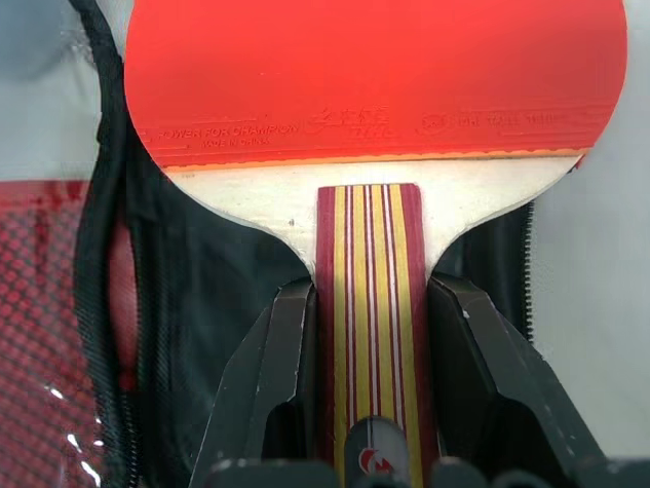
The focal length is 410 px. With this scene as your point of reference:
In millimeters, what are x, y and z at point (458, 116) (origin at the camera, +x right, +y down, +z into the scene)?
(33, -31, 99)

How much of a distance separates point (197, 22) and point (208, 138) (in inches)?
1.25

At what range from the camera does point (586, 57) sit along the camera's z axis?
0.320ft

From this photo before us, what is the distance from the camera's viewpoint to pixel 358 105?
0.332 ft

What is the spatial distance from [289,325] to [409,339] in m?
0.025

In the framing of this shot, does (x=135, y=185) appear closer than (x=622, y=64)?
No

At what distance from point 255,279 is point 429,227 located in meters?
0.067

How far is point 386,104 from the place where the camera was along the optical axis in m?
0.101

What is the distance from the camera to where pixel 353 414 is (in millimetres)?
75

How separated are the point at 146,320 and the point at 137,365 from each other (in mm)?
15

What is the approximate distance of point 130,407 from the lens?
5.08 inches

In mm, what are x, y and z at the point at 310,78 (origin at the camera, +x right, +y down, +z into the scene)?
(-4, -42, 102)

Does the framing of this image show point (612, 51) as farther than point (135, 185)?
No

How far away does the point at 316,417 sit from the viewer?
0.247 feet

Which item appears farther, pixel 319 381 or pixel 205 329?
pixel 205 329

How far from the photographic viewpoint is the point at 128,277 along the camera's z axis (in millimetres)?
139

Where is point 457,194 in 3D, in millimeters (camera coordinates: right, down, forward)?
(31, -11, 95)

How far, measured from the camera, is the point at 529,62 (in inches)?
3.88

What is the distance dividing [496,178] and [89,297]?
0.134 m

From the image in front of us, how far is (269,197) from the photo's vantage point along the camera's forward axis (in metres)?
0.098
